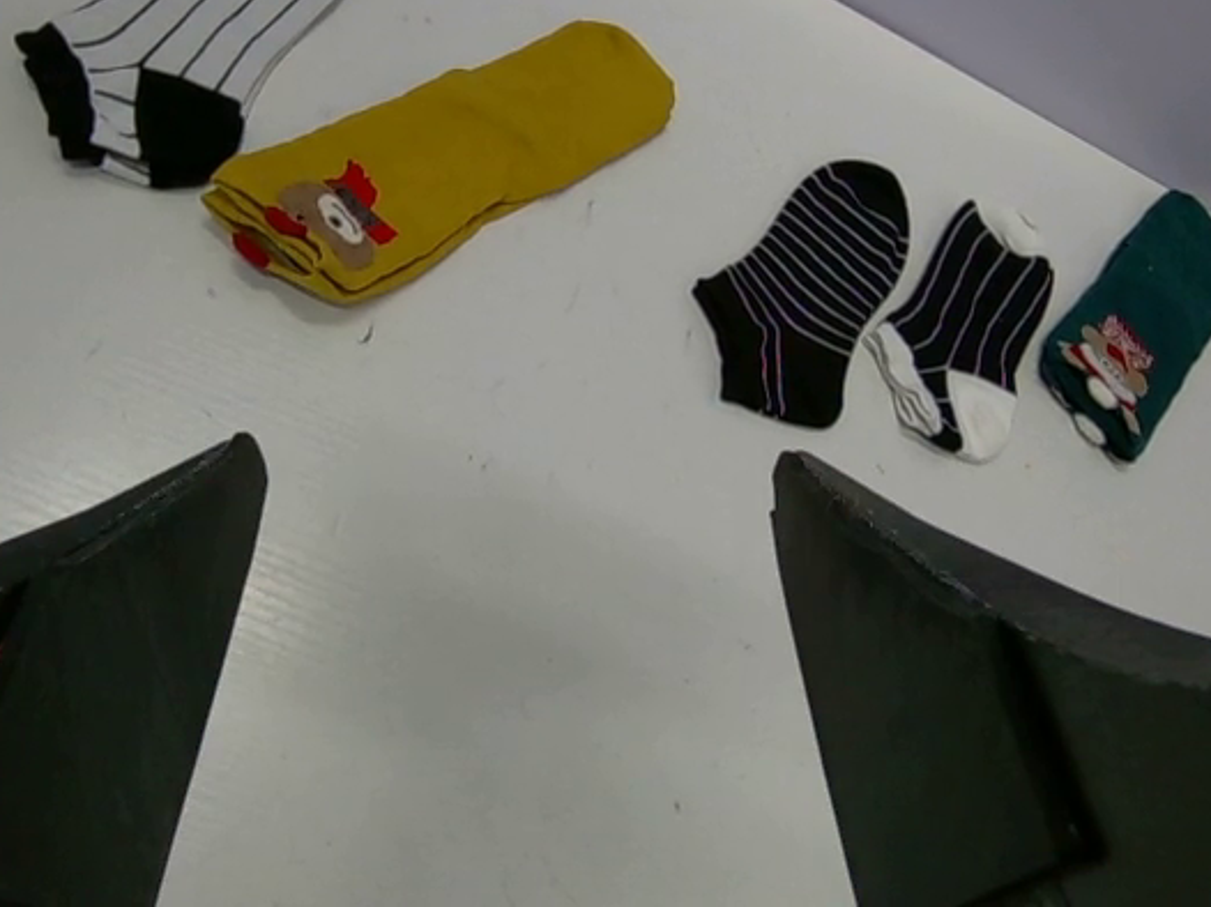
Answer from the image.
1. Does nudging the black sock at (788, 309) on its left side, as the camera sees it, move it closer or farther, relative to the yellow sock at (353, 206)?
farther
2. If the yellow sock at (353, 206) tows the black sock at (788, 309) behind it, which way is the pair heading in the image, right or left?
left
